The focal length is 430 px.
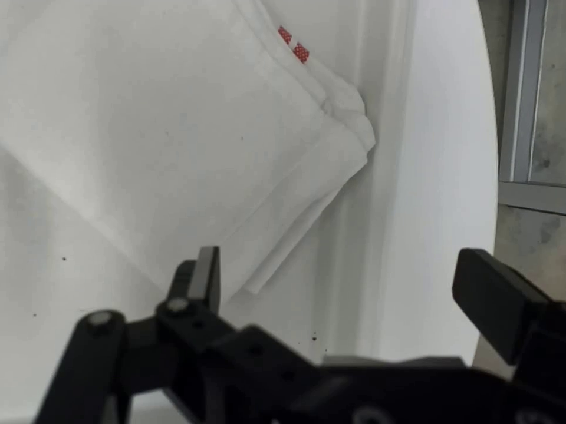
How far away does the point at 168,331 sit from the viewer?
4.26 inches

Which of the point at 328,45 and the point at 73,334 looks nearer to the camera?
the point at 73,334

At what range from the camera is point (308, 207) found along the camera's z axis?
0.894ft

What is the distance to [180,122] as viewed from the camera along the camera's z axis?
245 mm

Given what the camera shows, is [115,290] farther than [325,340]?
No

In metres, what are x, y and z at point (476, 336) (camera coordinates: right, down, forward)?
(0.145, 0.094, 0.337)

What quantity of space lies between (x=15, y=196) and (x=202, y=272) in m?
0.153

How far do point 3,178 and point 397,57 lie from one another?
237 mm

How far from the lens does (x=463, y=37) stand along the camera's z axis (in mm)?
288

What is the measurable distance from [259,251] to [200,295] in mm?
144

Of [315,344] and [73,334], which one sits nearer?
[73,334]

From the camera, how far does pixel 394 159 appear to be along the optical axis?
0.277 m

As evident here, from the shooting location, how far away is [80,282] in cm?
24.4

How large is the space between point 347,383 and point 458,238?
25.7 cm

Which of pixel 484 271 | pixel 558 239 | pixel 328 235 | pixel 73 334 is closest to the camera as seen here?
pixel 73 334

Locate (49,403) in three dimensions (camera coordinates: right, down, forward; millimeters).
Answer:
(-45, 37, 81)

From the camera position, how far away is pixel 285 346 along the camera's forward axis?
95 millimetres

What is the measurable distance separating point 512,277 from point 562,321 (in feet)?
0.085

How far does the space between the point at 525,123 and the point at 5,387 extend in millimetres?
1517

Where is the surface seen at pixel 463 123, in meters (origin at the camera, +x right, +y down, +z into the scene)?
(0.120, -0.059, 0.298)

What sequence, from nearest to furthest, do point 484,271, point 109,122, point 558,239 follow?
point 484,271 → point 109,122 → point 558,239

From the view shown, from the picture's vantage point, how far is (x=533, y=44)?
135.8 centimetres

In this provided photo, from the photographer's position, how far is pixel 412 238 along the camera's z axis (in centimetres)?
30.1
